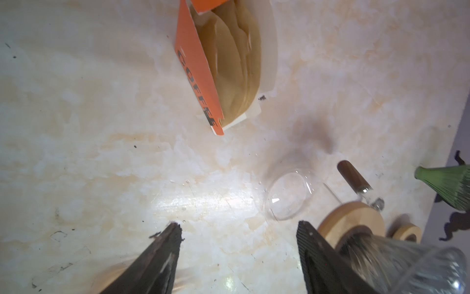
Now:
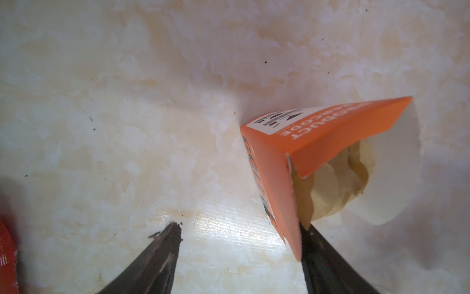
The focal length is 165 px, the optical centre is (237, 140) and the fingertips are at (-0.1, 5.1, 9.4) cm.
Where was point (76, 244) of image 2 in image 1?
[20, 186]
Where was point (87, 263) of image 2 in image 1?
[38, 203]
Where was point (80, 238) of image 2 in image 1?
[23, 178]
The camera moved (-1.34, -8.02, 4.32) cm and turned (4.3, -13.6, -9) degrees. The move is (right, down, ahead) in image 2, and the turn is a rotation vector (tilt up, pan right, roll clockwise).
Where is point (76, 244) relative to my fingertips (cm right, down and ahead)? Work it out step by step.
Same point in image 1: (20, 186)
Lens distortion: small
With the camera's turn undone = (20, 186) rotated by (-4.3, 13.6, 9) degrees = (97, 163)
Parallax in y = 163 − 244 = -81 px
Pixels from centre = 163 − 140 = 23 px
Depth = (focal length × move down − pixels from centre × move ahead) ÷ parallax = (165 × (-8.02) − 23 × 4.32) ÷ (-81) = (-1323.3 − 99.36) ÷ (-81) = -1422.66 ÷ (-81) = 17.6 cm
Right of the camera ≈ -17.4 cm
Down from the camera ≈ 10.5 cm
From the fingertips = (right, down, depth) − fingertips = (-17.4, 10.5, 17.6) − (-0.1, 5.1, 9.4) = (-17.3, 5.4, 8.2) cm
Between the fingers? no
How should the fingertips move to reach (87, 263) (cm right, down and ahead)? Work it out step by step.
Same point in image 1: (38, 203)
Lens distortion: small
With the camera's turn undone = (38, 203) rotated by (-4.3, 13.6, 9) degrees = (105, 179)
Parallax in y = 179 − 263 = -84 px
Pixels from centre = 179 − 140 = 39 px
Depth = (focal length × move down − pixels from centre × move ahead) ÷ parallax = (165 × (-8.02) − 39 × 4.32) ÷ (-84) = (-1323.3 − 168.48) ÷ (-84) = -1491.78 ÷ (-84) = 17.8 cm
Right of the camera ≈ -16.4 cm
Down from the camera ≈ 12.5 cm
From the fingertips = (right, down, depth) − fingertips = (-16.4, 12.5, 17.8) − (-0.1, 5.1, 9.4) = (-16.3, 7.4, 8.4) cm
Between the fingers? no
